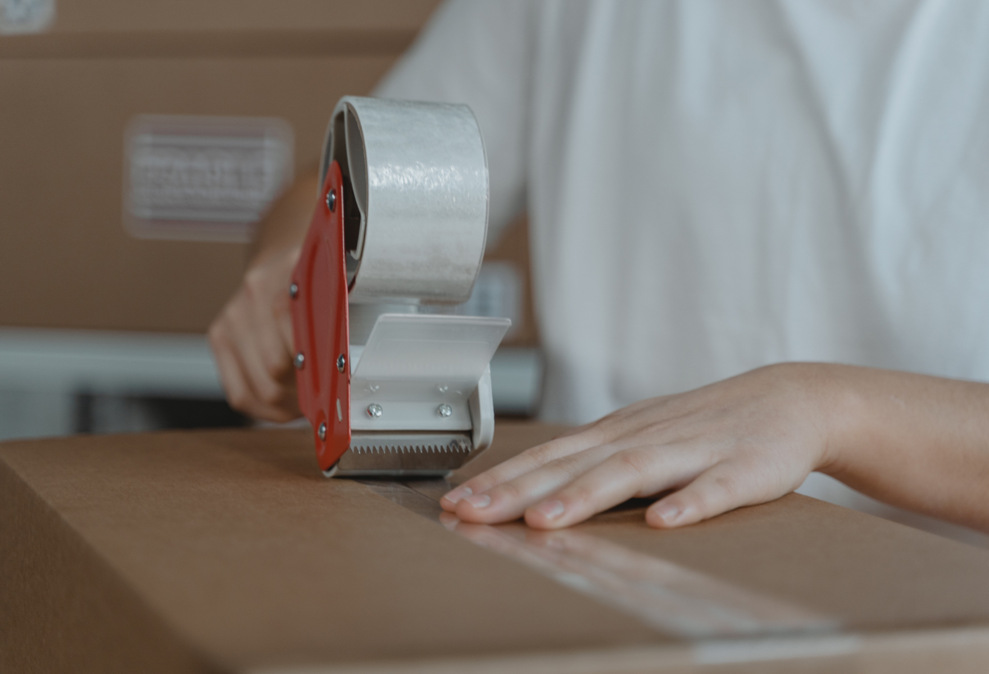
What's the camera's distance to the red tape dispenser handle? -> about 0.569 metres
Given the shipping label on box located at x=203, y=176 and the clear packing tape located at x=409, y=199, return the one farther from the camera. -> the shipping label on box
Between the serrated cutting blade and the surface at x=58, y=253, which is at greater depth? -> the surface at x=58, y=253
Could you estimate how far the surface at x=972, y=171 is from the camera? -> about 0.730 metres
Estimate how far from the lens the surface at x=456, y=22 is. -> about 0.939 metres
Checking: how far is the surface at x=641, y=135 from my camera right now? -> about 0.869 metres
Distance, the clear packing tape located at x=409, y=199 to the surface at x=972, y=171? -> about 0.355 metres
